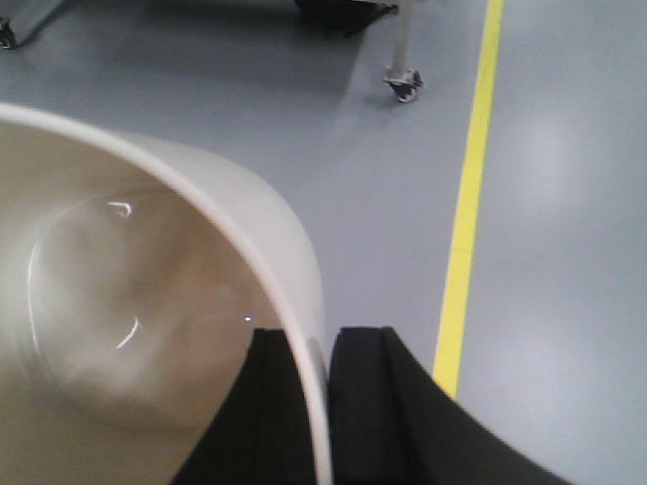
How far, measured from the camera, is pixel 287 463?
0.081 metres

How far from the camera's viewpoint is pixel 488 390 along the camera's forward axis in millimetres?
1162

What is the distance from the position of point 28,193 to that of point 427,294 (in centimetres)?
119.0

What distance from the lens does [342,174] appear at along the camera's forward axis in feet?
4.935

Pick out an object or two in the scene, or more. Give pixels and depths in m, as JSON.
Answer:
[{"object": "white bin", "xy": [148, 306], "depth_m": 0.196}]

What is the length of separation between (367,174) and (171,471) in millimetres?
1358

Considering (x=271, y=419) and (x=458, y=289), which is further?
(x=458, y=289)

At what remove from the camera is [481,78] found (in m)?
1.715

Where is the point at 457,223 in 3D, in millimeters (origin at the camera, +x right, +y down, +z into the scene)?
(367, -52, 1393)

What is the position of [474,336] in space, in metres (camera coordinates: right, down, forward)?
(0.361, 0.224, 1.222)

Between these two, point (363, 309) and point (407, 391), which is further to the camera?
point (363, 309)

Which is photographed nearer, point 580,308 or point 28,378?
point 28,378

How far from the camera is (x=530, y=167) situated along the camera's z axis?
1.362 m

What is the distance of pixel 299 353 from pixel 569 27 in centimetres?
194.6

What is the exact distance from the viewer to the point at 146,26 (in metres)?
1.909

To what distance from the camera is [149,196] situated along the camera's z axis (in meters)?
0.186

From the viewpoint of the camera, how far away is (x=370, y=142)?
1.563 meters

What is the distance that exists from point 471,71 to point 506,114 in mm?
249
